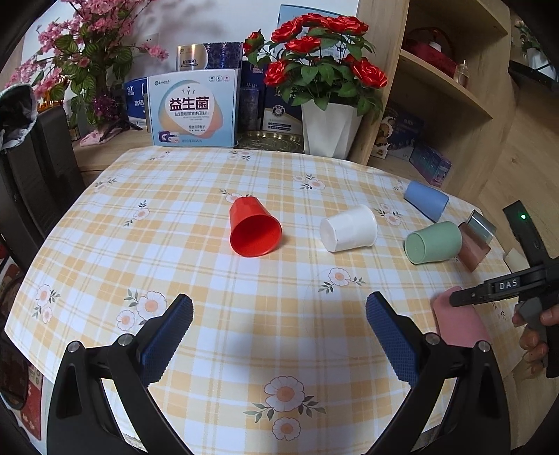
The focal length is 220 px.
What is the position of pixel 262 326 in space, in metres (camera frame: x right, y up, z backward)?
(-0.017, -0.100, -0.216)

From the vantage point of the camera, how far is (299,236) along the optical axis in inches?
12.67

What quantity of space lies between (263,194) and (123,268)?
26.5 centimetres

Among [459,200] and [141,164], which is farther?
[459,200]

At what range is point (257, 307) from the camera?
23.2 cm

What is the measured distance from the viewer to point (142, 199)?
1.109ft

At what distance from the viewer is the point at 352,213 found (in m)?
0.29

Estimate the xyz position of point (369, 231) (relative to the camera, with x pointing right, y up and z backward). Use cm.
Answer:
(12.6, 0.2, -28.0)

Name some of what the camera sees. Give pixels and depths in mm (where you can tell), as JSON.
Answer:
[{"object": "red cup", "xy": [254, 226], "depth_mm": 301}, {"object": "wooden shelf", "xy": [447, 87]}, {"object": "checked tablecloth", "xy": [210, 280], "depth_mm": 248}, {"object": "rose pot", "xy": [328, 129], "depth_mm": 471}]

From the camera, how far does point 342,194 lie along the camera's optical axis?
0.43 meters

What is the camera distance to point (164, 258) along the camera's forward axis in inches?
10.15

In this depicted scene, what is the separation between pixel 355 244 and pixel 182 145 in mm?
565

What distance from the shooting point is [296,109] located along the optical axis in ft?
2.17

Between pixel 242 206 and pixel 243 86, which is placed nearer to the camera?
pixel 242 206

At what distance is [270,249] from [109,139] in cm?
86.1

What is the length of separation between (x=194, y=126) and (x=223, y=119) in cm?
8.9

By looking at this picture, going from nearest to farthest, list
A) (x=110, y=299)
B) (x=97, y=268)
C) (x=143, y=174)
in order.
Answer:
(x=110, y=299) < (x=97, y=268) < (x=143, y=174)

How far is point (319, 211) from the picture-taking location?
14.65 inches
